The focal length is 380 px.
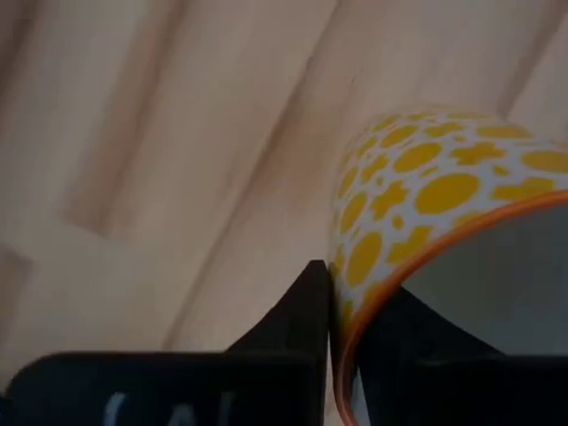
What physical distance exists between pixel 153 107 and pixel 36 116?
6.4cm

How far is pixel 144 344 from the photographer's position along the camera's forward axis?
263 mm

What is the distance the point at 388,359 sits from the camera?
0.068 m

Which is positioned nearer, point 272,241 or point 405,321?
point 405,321

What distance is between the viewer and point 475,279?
136 millimetres

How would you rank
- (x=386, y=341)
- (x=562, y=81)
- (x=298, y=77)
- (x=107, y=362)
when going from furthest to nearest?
(x=562, y=81), (x=298, y=77), (x=386, y=341), (x=107, y=362)

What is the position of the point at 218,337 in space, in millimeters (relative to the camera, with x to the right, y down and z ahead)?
(-45, 87, 269)

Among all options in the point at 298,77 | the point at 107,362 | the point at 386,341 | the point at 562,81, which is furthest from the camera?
the point at 562,81

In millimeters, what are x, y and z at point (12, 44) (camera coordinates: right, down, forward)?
(-147, -91, 217)

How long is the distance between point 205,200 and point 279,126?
0.220 feet

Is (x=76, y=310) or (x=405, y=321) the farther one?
(x=76, y=310)

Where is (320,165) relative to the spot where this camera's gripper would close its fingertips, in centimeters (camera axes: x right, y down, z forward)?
(0.7, -5.2, 14.6)

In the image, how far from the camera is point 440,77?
253 millimetres

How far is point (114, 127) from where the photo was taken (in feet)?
0.763

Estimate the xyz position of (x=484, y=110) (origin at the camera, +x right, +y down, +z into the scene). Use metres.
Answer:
(0.142, -0.073, 0.262)

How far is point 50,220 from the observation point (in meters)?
0.238

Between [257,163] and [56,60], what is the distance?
12.5 centimetres

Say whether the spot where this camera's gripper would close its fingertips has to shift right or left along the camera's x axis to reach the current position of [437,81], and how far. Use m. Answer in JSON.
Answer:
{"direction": "right", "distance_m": 0.086}

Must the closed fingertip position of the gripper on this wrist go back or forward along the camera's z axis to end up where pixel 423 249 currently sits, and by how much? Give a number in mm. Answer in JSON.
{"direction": "back", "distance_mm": 33}

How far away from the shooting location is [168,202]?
246 millimetres

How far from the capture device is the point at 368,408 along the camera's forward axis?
0.084 meters

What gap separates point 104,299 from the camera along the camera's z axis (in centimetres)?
25.2

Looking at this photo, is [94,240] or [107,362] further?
[94,240]

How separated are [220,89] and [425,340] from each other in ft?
0.683

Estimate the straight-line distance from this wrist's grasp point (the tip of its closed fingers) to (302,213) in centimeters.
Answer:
15.2

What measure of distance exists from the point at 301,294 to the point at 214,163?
175mm

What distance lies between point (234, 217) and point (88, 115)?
10.4cm
